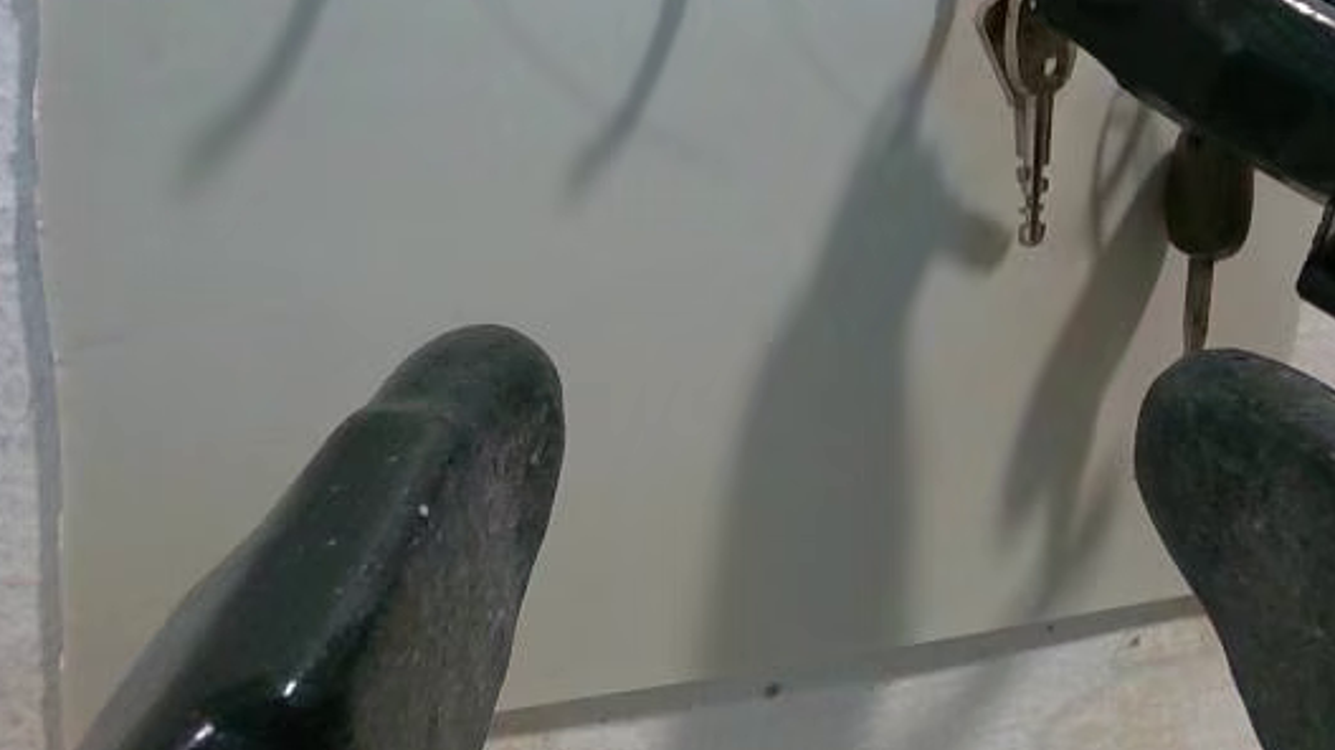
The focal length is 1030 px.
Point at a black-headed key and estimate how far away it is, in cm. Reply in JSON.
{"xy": [1209, 201], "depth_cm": 23.9}
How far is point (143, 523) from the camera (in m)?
0.180
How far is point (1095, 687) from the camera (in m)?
0.295
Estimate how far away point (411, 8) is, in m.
0.179
